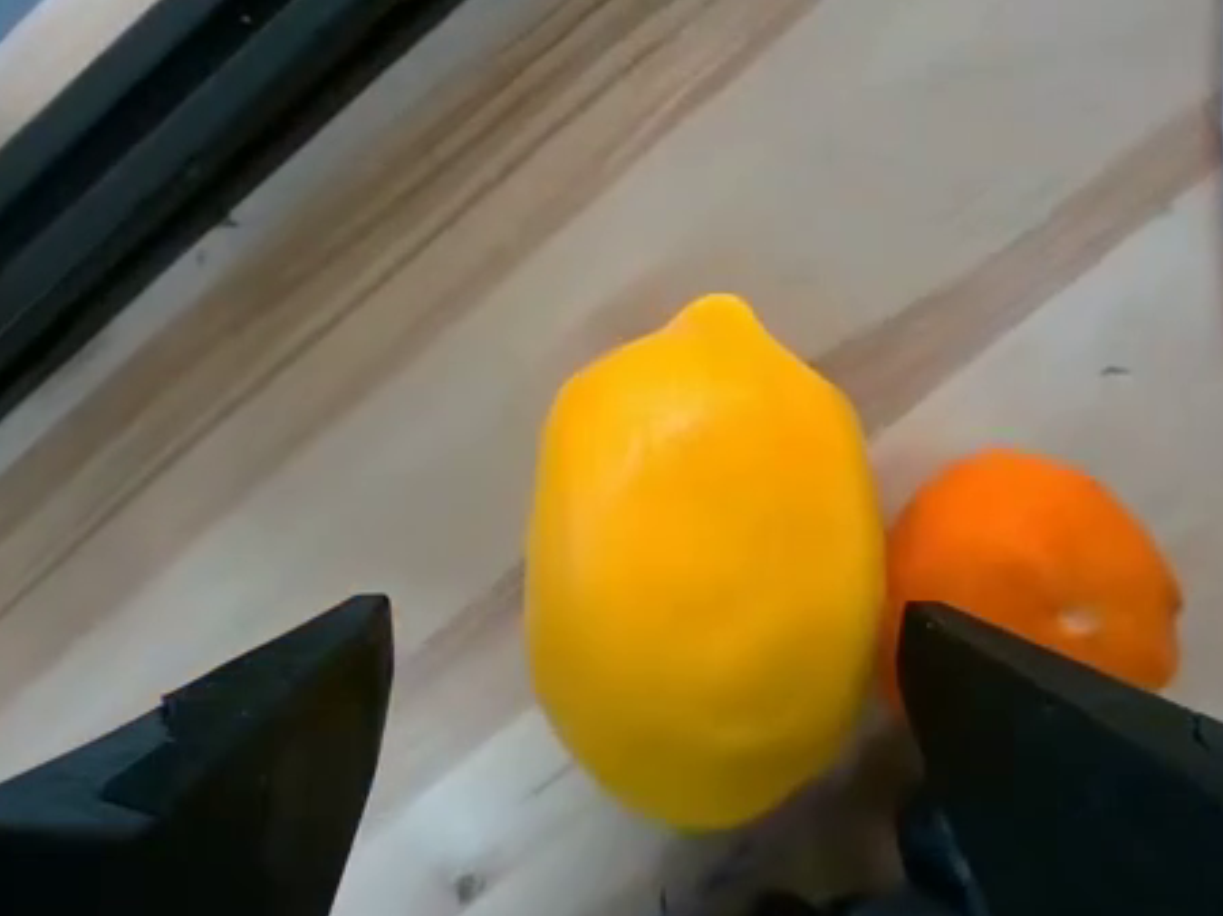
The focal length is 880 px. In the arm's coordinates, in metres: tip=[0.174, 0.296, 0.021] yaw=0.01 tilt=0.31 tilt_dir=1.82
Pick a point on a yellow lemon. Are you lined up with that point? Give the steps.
Yellow lemon: pixel (707, 558)
Where the gripper would land: (666, 642)
Gap right in the picture ≈ 0.005 m
Gap up in the picture ≈ 0.011 m
Picture right, in the arm's axes = (cos(yaw), sin(yaw)) = (cos(0.01), sin(0.01)) = (1.000, 0.010)
Picture up, in the arm's axes = (-sin(yaw), cos(yaw)) = (-0.010, 1.000)
Move = gap right × picture right + gap up × picture up = 0.005 × (1.000, 0.010) + 0.011 × (-0.010, 1.000) = (0.005, 0.011) m
New position = tip + move = (0.174, 0.296) + (0.005, 0.011) = (0.179, 0.307) m
Distance to move = √(0.005² + 0.011²) = 0.012 m
Lined up (within 0.02 m)? 0.012 < 0.02, so yes
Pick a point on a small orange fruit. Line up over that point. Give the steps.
Small orange fruit: pixel (1034, 564)
Where the gripper would land: (666, 642)
Gap right in the picture ≈ 0.049 m
Gap up in the picture ≈ 0.009 m
Picture right, in the arm's axes = (cos(yaw), sin(yaw)) = (cos(0.01), sin(0.01)) = (1.000, 0.010)
Picture up, in the arm's axes = (-sin(yaw), cos(yaw)) = (-0.010, 1.000)
Move = gap right × picture right + gap up × picture up = 0.049 × (1.000, 0.010) + 0.009 × (-0.010, 1.000) = (0.049, 0.009) m
New position = tip + move = (0.174, 0.296) + (0.049, 0.009) = (0.223, 0.305) m
Distance to move = √(0.049² + 0.009²) = 0.050 m
Lined up before the move (within 0.02 m)? 0.050 ≥ 0.02, so no
